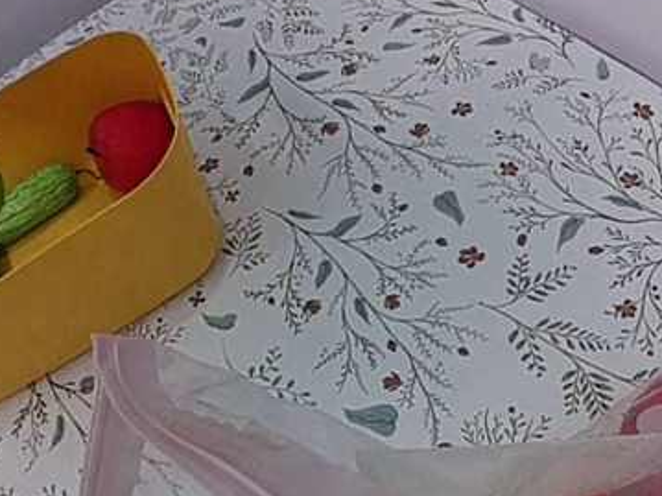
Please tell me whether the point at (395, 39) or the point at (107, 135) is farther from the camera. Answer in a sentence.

In this photo, of the point at (395, 39) and the point at (107, 135), the more distant one is the point at (395, 39).

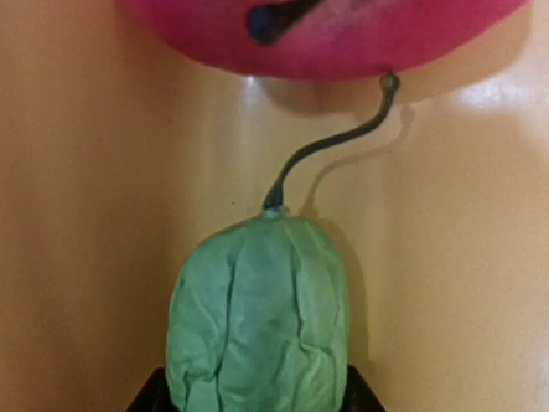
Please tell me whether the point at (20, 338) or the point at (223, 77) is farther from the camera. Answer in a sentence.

In this photo, of the point at (20, 338) and the point at (223, 77), the more distant one is the point at (223, 77).

